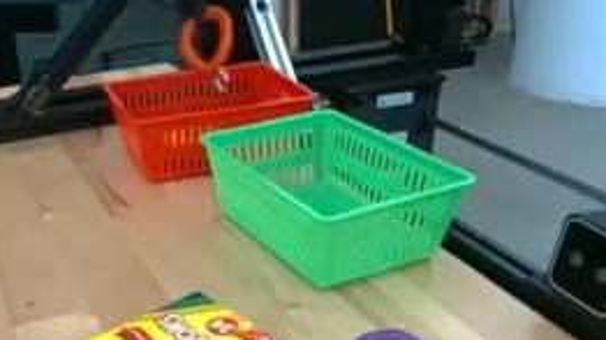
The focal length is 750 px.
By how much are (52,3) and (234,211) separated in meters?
0.613

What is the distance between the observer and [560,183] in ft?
8.371

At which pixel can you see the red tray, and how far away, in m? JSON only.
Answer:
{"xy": [186, 119], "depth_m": 0.602}

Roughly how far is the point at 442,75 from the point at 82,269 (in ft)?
1.784

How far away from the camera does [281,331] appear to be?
42.9 cm

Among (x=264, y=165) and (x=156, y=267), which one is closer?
(x=156, y=267)

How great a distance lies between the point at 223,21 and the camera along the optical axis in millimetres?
638

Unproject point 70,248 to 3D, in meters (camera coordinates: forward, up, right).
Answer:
(0.503, -0.054, -0.161)

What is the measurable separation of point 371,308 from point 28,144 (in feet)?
1.250

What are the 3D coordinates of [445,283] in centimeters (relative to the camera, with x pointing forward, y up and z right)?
(48.6, -7.1, 8.5)

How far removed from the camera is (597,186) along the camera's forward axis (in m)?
2.542

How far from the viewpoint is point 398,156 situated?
53.5 centimetres

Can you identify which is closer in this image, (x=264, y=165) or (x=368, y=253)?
(x=368, y=253)

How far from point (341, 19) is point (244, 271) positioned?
10.028ft

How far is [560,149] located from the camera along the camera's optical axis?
2.819 metres

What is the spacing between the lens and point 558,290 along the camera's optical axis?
1.493 feet

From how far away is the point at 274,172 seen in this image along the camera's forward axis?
1.924 ft
